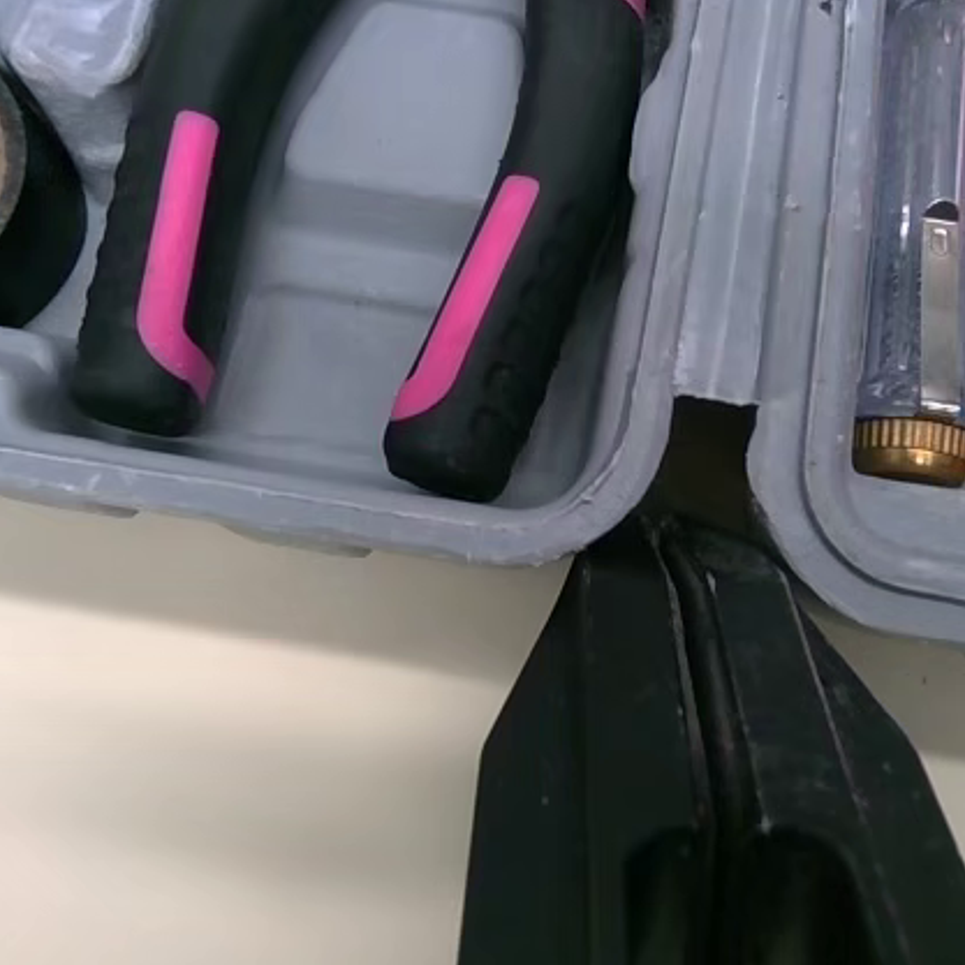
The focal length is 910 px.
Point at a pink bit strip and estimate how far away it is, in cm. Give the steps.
Pixel: (491, 251)
Endpoints: (413, 416), (527, 178)
Size in pixels = √((527 − 413)² + (416 − 178)²) = 264 px
Physical size ≈ 2.6 cm
Depth = focal length × physical size / size in pixels = 910 × 2.6 / 264 = 9.0 cm
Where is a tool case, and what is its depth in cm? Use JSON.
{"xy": [727, 301], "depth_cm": 8.4}
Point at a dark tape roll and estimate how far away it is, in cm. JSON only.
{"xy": [12, 258], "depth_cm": 9.2}
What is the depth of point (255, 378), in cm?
9.9
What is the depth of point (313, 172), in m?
0.10
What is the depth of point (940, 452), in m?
0.09
